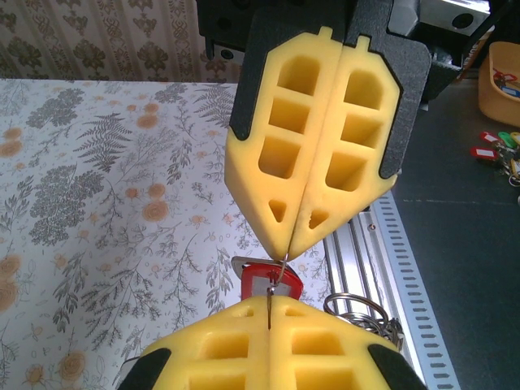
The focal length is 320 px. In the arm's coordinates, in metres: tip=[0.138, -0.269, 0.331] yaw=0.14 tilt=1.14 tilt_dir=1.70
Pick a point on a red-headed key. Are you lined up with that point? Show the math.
Red-headed key: pixel (273, 281)
Going straight down, the gripper lands: below the image
Error right in the image ≈ 0.001 m
Error up in the image ≈ 0.010 m
Image right, in the arm's axes = (cos(yaw), sin(yaw)) = (cos(0.14), sin(0.14)) = (0.990, 0.140)
Image up, in the arm's axes = (-sin(yaw), cos(yaw)) = (-0.140, 0.990)
Move = error right × image right + error up × image up = 0.001 × (0.990, 0.140) + 0.010 × (-0.140, 0.990) = (0.000, 0.010) m
Goal = tip + move = (0.138, -0.269) + (0.000, 0.010) = (0.138, -0.259) m
Distance to move = √(0.000² + 0.010²) = 0.010 m
Lined up (within 0.02 m)? 0.010 < 0.02, so yes
